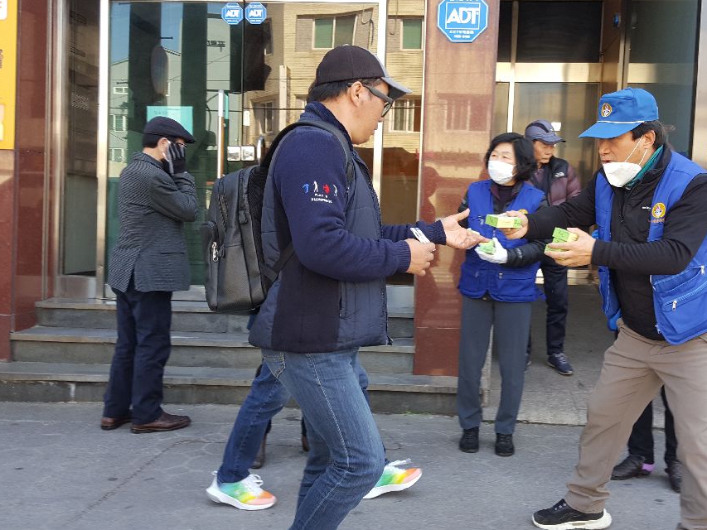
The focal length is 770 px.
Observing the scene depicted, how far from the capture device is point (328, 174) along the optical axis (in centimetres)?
257

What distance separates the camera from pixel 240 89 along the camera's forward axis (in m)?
6.98

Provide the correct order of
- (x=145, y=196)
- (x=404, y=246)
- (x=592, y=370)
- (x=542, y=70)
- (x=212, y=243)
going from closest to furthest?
(x=404, y=246)
(x=212, y=243)
(x=145, y=196)
(x=592, y=370)
(x=542, y=70)

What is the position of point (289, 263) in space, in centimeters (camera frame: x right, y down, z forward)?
(-22, 0, 268)

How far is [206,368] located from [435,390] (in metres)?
1.83

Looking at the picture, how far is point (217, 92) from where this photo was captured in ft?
23.0

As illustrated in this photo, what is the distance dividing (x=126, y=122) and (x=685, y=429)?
5562mm

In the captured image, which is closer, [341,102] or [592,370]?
[341,102]

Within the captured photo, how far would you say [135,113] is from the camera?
708cm

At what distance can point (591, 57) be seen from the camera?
10.2 m

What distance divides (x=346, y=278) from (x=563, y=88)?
8606 mm

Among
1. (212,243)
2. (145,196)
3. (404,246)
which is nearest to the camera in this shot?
(404,246)

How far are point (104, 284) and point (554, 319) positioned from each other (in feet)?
12.9

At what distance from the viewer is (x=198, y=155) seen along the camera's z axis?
7.06 meters

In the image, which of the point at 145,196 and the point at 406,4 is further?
the point at 406,4

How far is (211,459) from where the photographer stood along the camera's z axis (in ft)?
15.5

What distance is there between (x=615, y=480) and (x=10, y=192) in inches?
195

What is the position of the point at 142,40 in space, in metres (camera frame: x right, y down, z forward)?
(-1.87, -2.00, 7.03)

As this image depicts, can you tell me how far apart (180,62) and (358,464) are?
17.3 feet

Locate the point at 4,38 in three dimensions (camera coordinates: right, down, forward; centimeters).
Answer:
(-271, -177, 623)

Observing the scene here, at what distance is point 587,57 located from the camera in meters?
10.2

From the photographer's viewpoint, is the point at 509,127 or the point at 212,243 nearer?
the point at 212,243

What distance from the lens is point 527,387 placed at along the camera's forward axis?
5.73 meters
